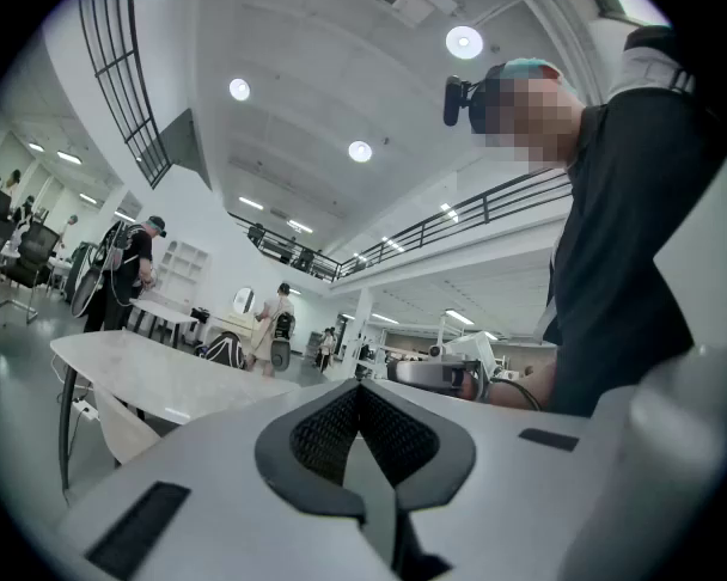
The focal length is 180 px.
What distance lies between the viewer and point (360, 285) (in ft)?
15.03

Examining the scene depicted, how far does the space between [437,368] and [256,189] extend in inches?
342.25

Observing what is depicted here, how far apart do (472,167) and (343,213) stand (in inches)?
184.04

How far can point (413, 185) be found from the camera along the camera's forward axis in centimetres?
450.6

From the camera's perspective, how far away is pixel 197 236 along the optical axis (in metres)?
2.93

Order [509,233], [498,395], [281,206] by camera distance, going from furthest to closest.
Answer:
[281,206]
[509,233]
[498,395]

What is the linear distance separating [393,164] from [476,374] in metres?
5.33

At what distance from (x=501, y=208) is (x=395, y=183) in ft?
11.30

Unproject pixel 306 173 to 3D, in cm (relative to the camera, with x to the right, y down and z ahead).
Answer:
(-185.6, -387.6, 518.3)

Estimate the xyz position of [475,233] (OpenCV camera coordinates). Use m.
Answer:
(1.448, -0.731, 2.074)

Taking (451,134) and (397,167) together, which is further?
(397,167)

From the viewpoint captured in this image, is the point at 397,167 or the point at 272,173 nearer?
the point at 397,167

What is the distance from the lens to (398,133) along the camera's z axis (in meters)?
3.38

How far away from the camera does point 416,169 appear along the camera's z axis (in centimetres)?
410.2

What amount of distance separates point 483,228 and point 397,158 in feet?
11.12

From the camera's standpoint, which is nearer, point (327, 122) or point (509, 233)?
point (509, 233)

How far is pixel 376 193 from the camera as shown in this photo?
17.367 ft

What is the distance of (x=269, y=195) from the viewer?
254.26 inches

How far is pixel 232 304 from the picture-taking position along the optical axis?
3487 mm

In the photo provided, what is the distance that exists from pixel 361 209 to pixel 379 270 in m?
3.41

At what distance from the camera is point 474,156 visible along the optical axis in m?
2.90

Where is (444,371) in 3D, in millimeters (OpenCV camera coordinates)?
(101, 101, 205)

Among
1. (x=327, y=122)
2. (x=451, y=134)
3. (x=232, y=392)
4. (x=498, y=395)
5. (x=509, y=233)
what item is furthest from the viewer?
(x=327, y=122)
